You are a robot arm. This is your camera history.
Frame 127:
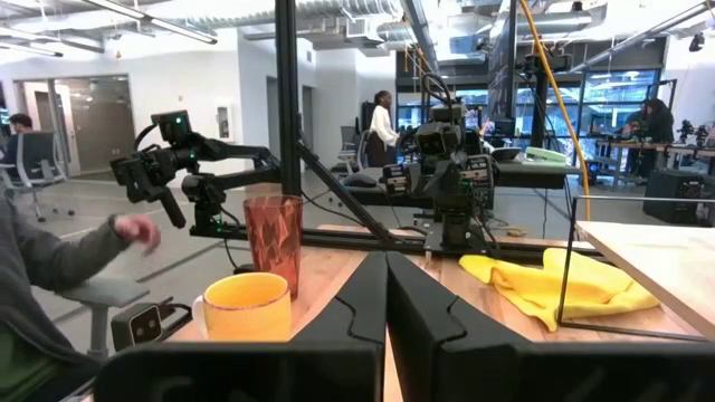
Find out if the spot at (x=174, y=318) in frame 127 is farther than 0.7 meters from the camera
No.
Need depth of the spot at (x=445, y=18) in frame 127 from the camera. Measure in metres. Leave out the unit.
4.83
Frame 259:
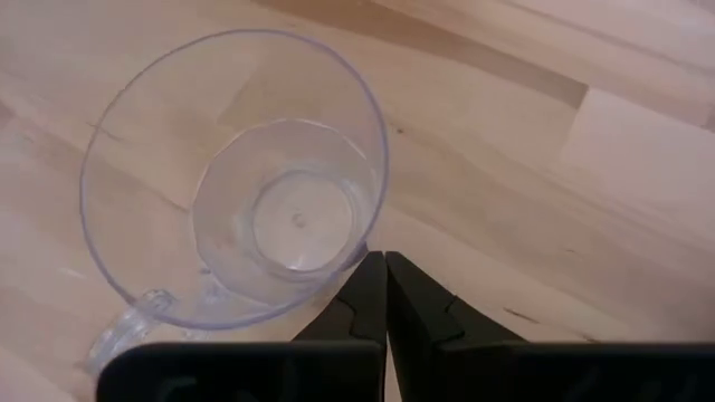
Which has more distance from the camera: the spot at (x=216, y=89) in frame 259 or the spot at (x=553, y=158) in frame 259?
spot at (x=216, y=89) in frame 259
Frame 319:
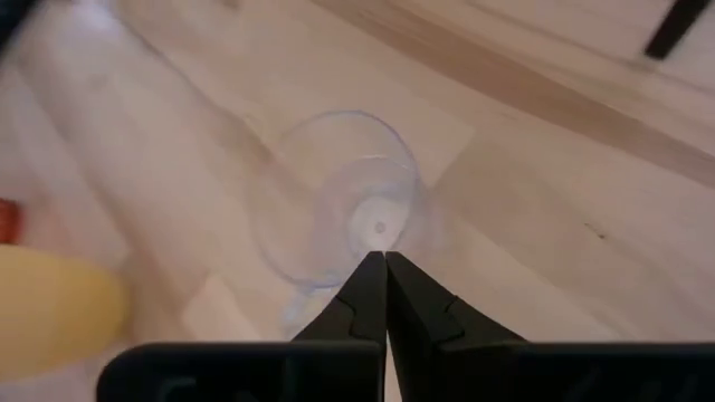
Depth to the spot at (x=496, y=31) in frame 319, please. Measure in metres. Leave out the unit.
0.22
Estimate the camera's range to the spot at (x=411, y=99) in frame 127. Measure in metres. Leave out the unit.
5.02
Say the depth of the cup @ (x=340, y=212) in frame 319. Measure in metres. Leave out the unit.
0.23
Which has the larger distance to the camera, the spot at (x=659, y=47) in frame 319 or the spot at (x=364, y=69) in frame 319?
spot at (x=364, y=69) in frame 319
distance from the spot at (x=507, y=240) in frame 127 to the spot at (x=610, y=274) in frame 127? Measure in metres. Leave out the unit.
0.24
